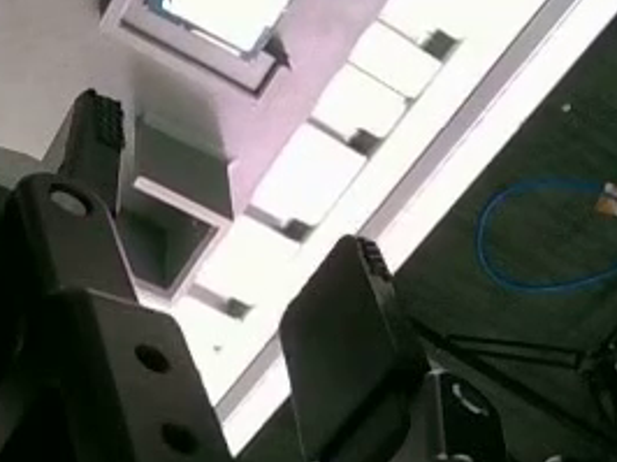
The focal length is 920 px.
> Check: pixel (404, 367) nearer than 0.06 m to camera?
no
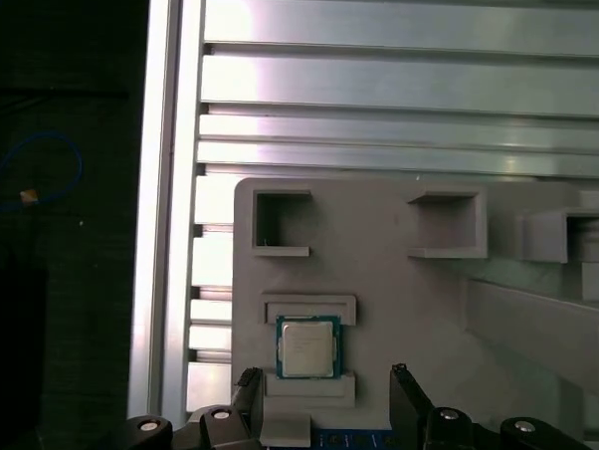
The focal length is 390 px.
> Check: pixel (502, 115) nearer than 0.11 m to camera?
no
